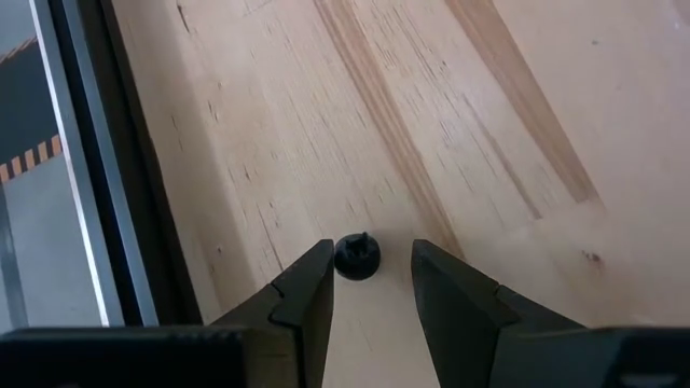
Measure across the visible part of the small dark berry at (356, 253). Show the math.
Real size ≈ 1.5 cm
Opposite edges: (353, 234), (360, 279)
Size in pixels = √((360 − 353)² + (279 − 234)²) = 46 px
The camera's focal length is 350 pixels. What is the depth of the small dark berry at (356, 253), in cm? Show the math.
Depth = focal length × real size / size in pixels = 350 × 1.5 / 46 = 11.4 cm
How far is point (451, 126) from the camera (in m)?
0.12
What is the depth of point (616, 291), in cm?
9.9
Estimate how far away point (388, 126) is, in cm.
12.1
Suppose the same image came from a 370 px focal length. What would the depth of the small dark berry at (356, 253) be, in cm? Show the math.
Depth = focal length × real size / size in pixels = 370 × 1.5 / 46 = 12.1 cm
